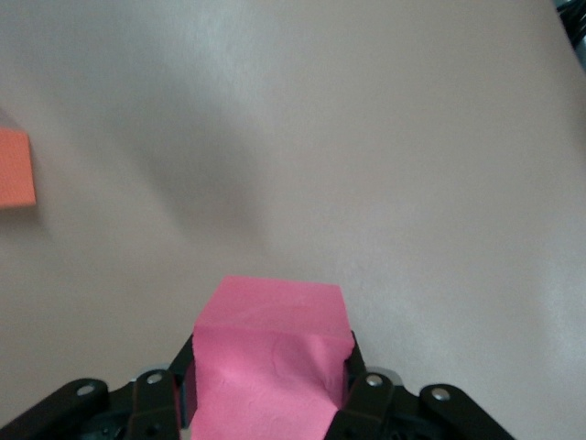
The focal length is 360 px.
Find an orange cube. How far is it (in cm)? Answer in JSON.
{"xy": [16, 167], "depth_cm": 28.8}
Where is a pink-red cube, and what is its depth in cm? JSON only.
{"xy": [272, 352], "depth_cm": 12.8}
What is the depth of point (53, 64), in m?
0.294
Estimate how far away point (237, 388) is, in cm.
13.0
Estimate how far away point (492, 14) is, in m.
0.303
